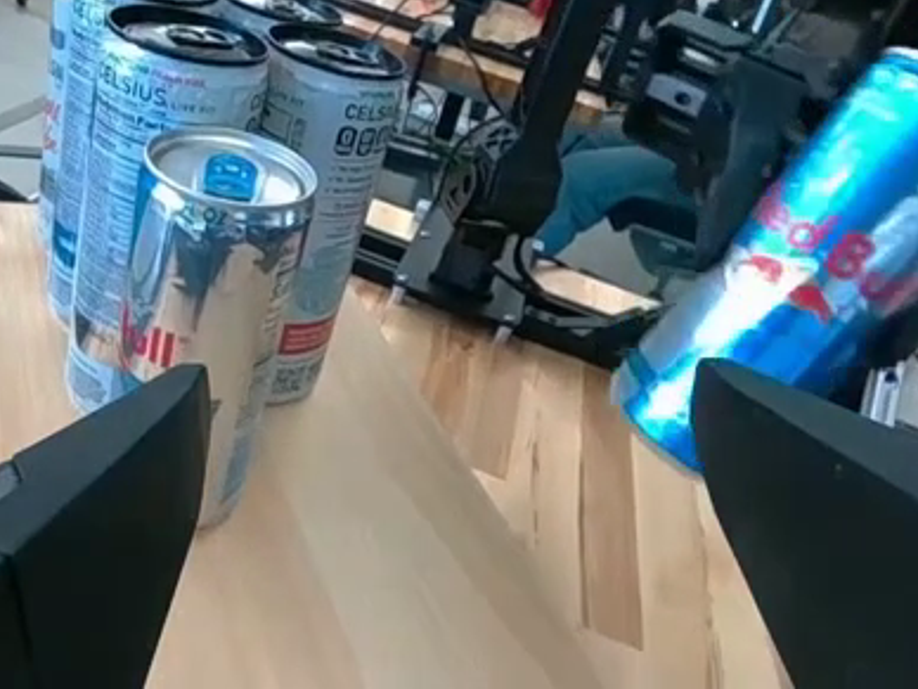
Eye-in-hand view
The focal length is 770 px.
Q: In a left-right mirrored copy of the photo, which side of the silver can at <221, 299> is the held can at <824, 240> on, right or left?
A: Left
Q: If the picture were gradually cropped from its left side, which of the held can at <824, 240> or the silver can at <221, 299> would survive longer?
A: The held can
